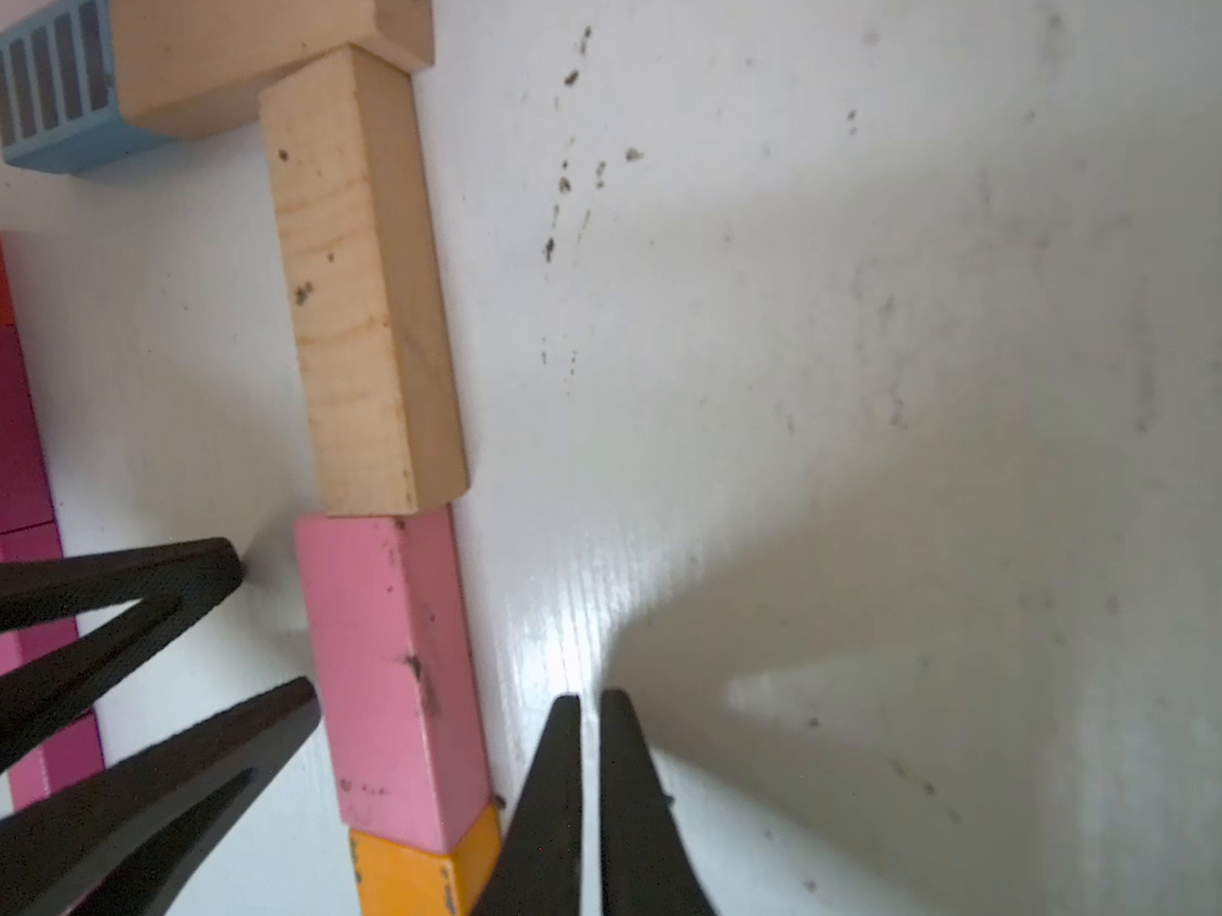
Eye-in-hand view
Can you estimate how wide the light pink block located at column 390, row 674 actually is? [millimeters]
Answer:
Approx. 33 mm.
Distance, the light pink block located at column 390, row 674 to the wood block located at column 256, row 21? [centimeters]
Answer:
Approx. 11.6 cm.
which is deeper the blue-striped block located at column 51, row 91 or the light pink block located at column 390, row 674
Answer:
The blue-striped block.
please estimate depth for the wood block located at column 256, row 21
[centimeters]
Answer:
Approx. 10.2 cm.
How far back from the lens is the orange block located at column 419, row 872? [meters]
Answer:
Approx. 0.109 m.
